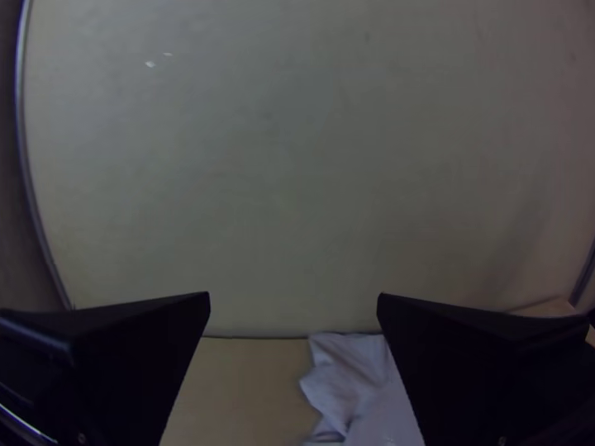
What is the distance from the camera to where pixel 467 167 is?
0.43 metres

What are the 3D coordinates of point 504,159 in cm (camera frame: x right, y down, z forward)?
(39.1, -12.1, 42.6)

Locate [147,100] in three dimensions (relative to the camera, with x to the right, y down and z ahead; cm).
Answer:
(-21.3, -17.7, 34.1)

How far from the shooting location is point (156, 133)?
1.189 ft

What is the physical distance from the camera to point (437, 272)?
0.51 m

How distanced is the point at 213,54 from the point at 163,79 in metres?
0.08

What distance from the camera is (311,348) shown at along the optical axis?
19.52 inches

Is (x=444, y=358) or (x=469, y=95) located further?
(x=469, y=95)

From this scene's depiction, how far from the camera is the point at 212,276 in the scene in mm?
464

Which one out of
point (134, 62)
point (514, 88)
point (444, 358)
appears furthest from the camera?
point (514, 88)

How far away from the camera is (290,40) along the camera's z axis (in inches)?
13.07

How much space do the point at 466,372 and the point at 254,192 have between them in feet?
1.26

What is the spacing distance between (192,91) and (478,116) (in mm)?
455

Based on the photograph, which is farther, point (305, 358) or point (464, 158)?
point (305, 358)

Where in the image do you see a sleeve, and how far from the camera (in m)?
[349,380], 0.430 m

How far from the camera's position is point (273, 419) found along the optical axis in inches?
13.96

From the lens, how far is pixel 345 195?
1.408 feet

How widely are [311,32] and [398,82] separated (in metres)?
0.14
